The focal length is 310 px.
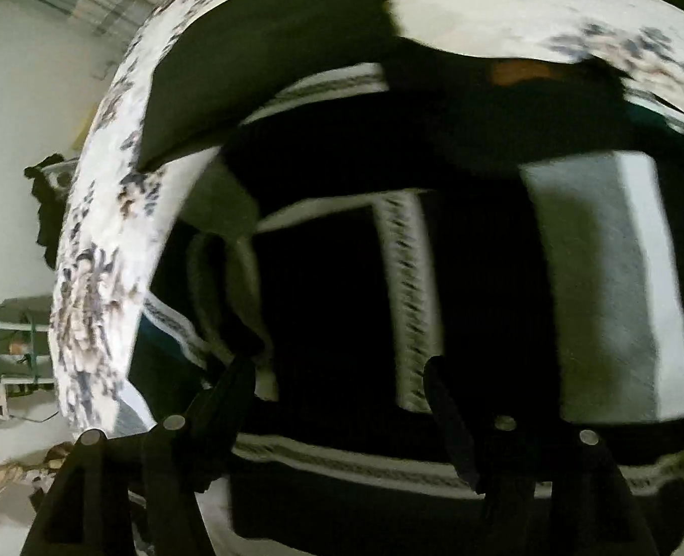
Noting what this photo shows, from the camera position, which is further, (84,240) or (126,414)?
(84,240)

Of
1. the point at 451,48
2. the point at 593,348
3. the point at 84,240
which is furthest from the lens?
the point at 84,240

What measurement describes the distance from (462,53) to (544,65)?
0.161 ft

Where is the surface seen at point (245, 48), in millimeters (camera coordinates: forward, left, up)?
(183, 75, 179)

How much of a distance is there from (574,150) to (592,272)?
56 millimetres

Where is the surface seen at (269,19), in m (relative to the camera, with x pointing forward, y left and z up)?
(0.176, 0.057, 0.205)

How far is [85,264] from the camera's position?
0.338m

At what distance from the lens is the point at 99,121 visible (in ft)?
1.507

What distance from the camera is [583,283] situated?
100 mm

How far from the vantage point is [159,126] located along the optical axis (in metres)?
0.227

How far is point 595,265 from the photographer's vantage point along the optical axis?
0.098 m

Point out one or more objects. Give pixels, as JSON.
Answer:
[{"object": "broad grey band", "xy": [607, 291]}]

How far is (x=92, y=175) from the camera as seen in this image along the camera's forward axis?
15.27 inches

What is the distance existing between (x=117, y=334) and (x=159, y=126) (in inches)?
8.38

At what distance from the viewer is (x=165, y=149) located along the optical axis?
224 millimetres

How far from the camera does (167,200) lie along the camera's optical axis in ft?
0.761

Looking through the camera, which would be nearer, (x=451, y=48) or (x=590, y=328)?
(x=590, y=328)

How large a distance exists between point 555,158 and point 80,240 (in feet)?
1.916
